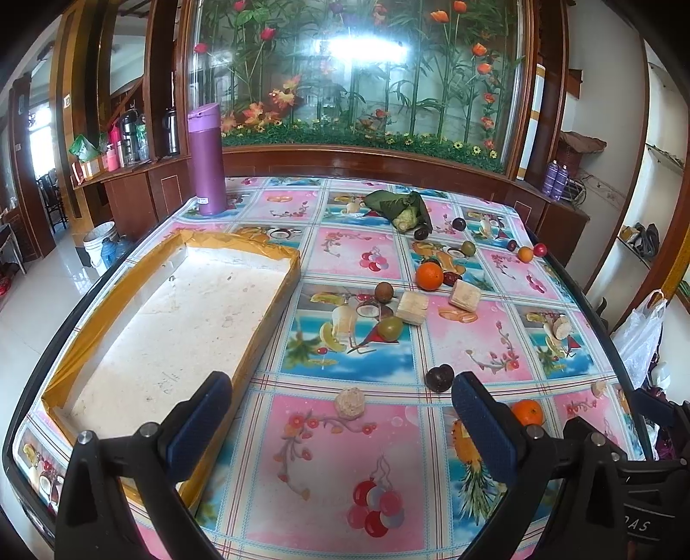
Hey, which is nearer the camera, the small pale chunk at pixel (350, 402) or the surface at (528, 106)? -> The small pale chunk at pixel (350, 402).
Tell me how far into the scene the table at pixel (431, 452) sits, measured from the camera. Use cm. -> 17.5 centimetres.
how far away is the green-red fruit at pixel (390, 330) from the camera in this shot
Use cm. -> 25.1 centimetres.
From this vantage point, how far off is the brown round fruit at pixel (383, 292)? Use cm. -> 29.1 centimetres.
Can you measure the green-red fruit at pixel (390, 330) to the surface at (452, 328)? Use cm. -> 8.2 centimetres.
